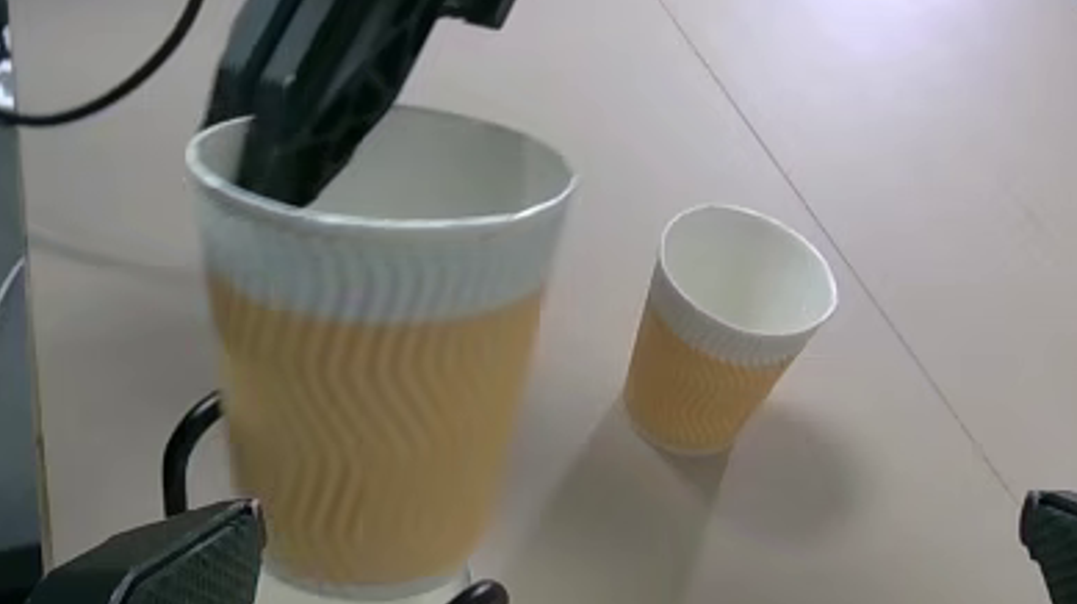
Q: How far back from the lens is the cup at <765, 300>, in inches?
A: Close to 17.7 in.
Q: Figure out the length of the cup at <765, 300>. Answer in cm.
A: It measures roughly 10.0 cm.
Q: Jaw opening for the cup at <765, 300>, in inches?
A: Somewhere near 2.4 in.
